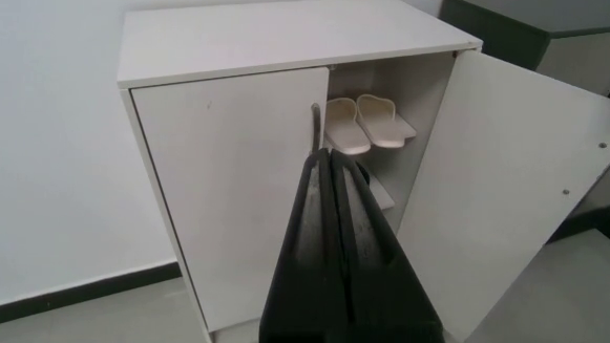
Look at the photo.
Would you say the spot at 221,286 lies more than 0.85 m from where the camera is? Answer: No
what's the real distance the spot at 61,28 to the spot at 16,189
Report lengths in m. Answer: 0.346 m
Determine whether the spot at 488,334 is positioned farther from the camera than the spot at 235,162. Answer: Yes
What distance is there between the spot at 30,202 and the spot at 221,286? Report lengths in m. Answer: 0.435 m
